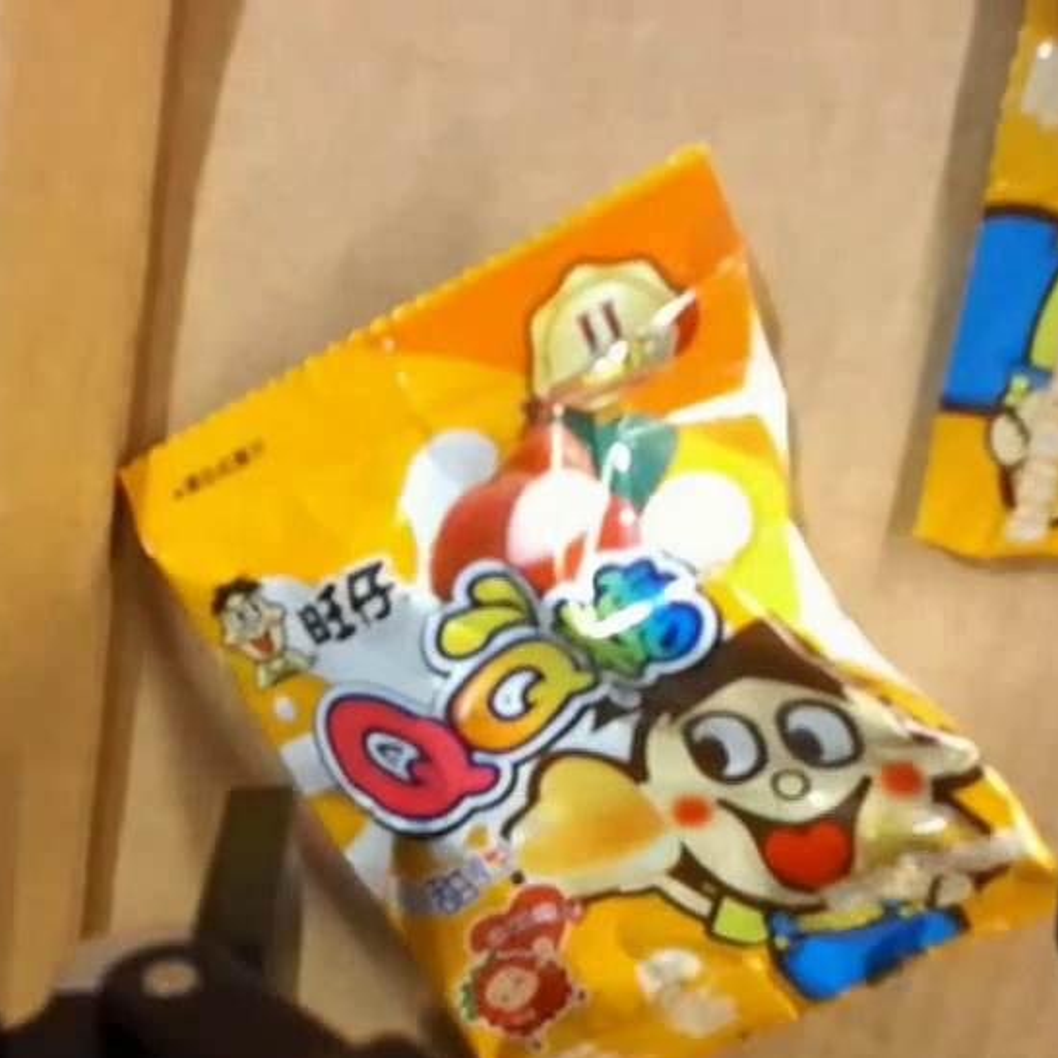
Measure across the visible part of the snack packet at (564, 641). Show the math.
Physical size ≈ 11.5 cm
Edge pixels: (399, 309), (758, 1031)
Apparent size = √((758 − 399)² + (1031 − 309)²) = 806 px
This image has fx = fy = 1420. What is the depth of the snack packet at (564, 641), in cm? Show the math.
Distance = focal length × physical size ÷ apparent size = 1420 × 11.5 ÷ 806 = 20.3 cm
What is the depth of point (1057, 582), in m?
0.186
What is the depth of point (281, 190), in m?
0.189
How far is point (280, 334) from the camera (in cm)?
19.4
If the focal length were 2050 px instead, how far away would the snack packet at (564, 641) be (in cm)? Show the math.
Distance = focal length × physical size ÷ apparent size = 2050 × 11.5 ÷ 806 = 29.2 cm
